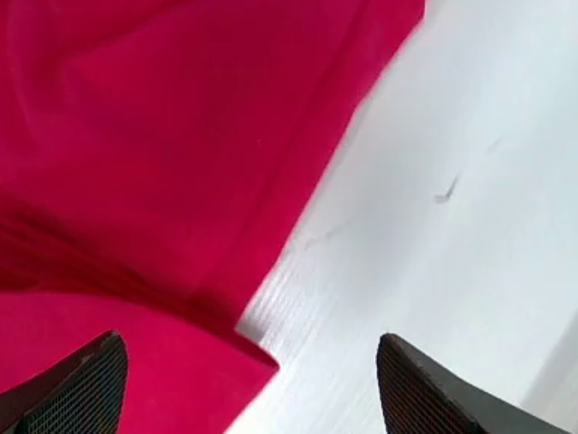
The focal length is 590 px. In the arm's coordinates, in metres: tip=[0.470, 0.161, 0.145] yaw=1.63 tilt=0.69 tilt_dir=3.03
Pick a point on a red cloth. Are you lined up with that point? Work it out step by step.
Red cloth: at (138, 90)
Going straight down, the gripper lands at: (217, 263)
Offset right in the picture ≈ -0.032 m
Offset up in the picture ≈ 0.072 m
Picture right, in the arm's axes = (cos(yaw), sin(yaw)) = (cos(1.63), sin(1.63)) = (-0.059, 0.998)
Picture up, in the arm's axes = (-sin(yaw), cos(yaw)) = (-0.998, -0.059)
Move = offset right × picture right + offset up × picture up = -0.032 × (-0.059, 0.998) + 0.072 × (-0.998, -0.059) = (-0.070, -0.036) m
Target = tip + move = (0.470, 0.161) + (-0.070, -0.036) = (0.400, 0.125) m
Length of the move = √((-0.070)² + (-0.036)²) = 0.079 m
Lined up (within 0.02 m)? 0.079 ≥ 0.02, so no
